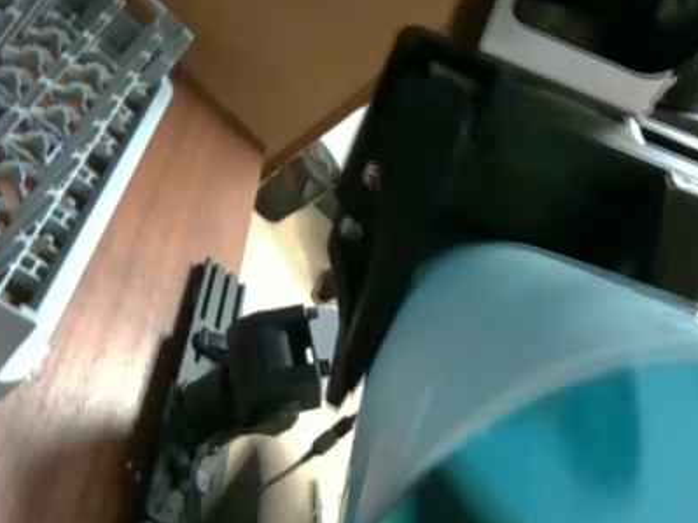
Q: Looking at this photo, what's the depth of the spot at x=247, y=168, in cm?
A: It's roughly 86.1 centimetres from the lens.
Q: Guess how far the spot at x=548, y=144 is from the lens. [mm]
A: 148 millimetres.
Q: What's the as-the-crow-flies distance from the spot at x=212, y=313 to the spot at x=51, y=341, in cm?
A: My estimate is 17.5 centimetres.
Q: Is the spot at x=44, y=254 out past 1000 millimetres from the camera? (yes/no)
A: No
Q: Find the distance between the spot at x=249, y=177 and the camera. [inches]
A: Close to 33.6 inches.
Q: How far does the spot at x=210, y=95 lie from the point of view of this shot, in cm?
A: Close to 87.6 centimetres.
